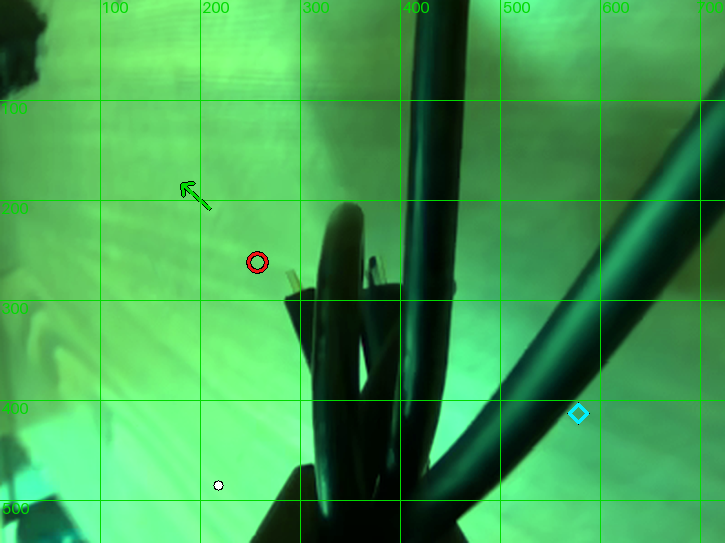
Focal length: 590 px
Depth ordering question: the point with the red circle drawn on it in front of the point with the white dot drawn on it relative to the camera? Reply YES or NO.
YES.
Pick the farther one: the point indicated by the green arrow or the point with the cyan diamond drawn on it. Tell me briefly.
The point indicated by the green arrow, it's more distant.
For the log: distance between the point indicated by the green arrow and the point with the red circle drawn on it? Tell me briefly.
7.1 cm
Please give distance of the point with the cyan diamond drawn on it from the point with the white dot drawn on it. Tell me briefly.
Roughly 22.5 cm.
